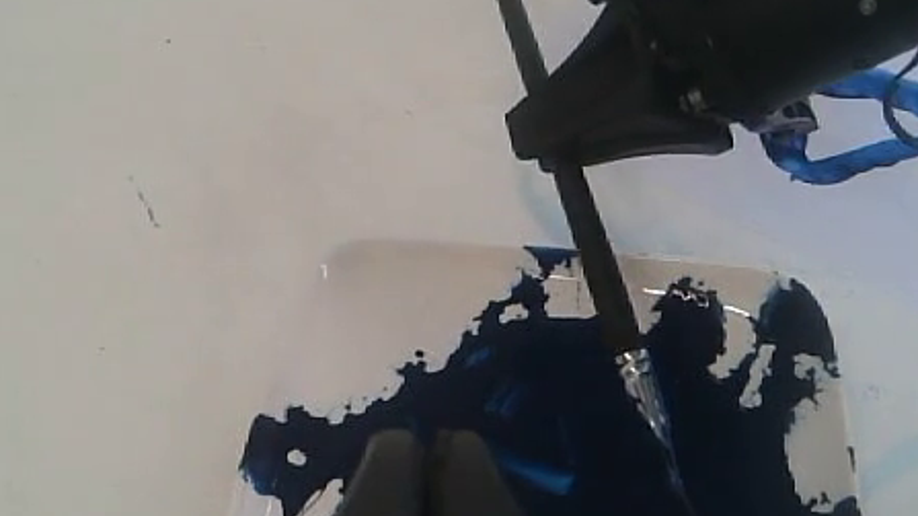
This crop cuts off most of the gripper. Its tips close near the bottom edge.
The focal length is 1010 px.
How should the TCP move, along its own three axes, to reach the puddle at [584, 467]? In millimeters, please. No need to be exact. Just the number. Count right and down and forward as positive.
[68, 164, 257]

